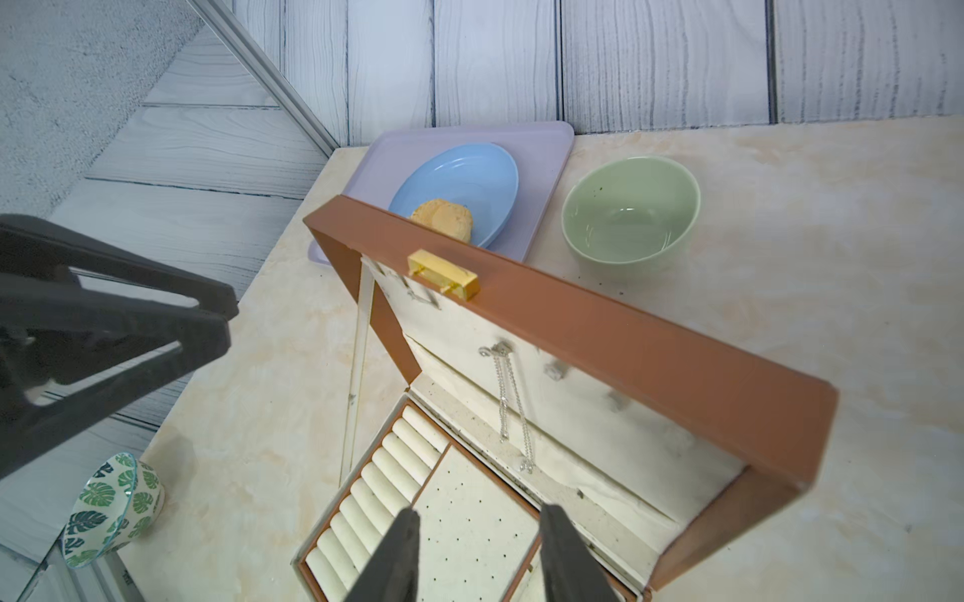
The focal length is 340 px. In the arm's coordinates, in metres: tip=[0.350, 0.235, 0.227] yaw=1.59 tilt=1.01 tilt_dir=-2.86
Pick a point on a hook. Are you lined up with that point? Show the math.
Hook: pixel (499, 347)
Going straight down, the gripper lands at: (579, 514)
Offset right in the picture: about -0.007 m
Offset up in the picture: about 0.065 m
Picture right, in the arm's axes = (cos(yaw), sin(yaw)) = (cos(1.59), sin(1.59)) = (-0.019, 1.000)
Picture up, in the arm's axes = (-sin(yaw), cos(yaw)) = (-1.000, -0.019)
Move = offset right * picture right + offset up * picture up = -0.007 * (-0.019, 1.000) + 0.065 * (-1.000, -0.019) = (-0.065, -0.008) m
Goal = tip + move = (0.350, 0.235) + (-0.065, -0.008) = (0.285, 0.227) m
Length of the move = sqrt((-0.065)^2 + (-0.008)^2) = 0.065 m
Lined up (within 0.02 m)? 0.065 >= 0.02, so no
